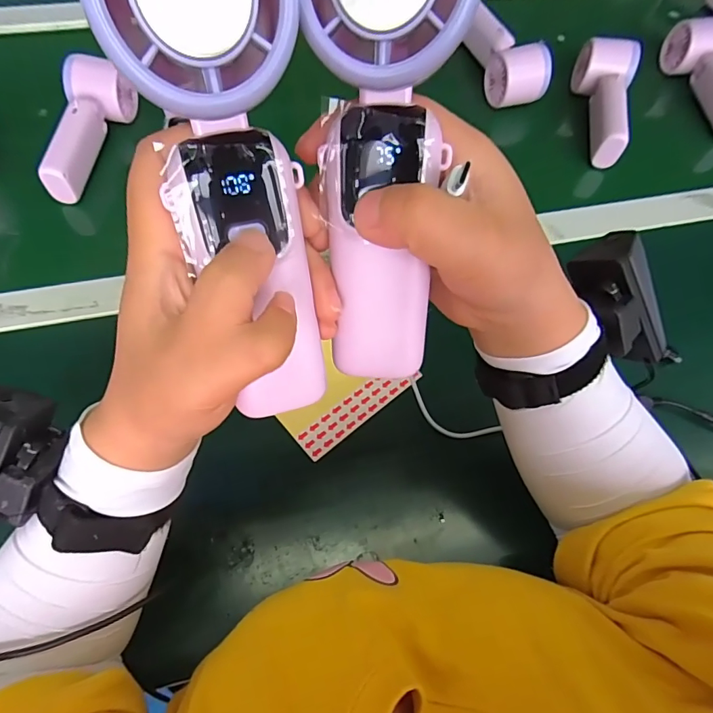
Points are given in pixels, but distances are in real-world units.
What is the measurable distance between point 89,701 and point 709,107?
2.741 ft

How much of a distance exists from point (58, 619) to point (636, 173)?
0.840 metres

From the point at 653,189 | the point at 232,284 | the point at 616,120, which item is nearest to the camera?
the point at 232,284

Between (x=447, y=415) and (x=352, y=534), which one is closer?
(x=352, y=534)

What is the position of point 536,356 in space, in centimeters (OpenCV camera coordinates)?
(9.0, 0.1, 23.6)

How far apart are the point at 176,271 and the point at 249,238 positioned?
1.19 inches

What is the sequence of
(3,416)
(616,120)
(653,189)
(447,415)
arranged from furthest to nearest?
(653,189), (616,120), (447,415), (3,416)

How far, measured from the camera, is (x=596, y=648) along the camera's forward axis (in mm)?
201

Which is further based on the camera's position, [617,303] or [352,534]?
[352,534]

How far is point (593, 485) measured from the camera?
0.273m

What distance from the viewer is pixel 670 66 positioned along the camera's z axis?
0.650 m

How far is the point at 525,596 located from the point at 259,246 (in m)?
0.222

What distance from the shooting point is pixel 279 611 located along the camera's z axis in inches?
9.34

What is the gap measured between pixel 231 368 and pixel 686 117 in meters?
0.743

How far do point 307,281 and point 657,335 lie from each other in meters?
0.195

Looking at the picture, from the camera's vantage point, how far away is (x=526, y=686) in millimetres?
187

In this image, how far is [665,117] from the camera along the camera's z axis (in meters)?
0.666

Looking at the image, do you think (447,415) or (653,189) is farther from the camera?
(653,189)

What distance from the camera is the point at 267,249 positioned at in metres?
0.159

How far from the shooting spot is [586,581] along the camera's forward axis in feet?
0.872

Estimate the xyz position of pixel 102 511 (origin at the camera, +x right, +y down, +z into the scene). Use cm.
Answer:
(-11.4, 7.0, 19.8)

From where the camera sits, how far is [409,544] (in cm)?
33.7

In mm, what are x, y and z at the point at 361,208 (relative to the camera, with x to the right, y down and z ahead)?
(1, -52, 173)
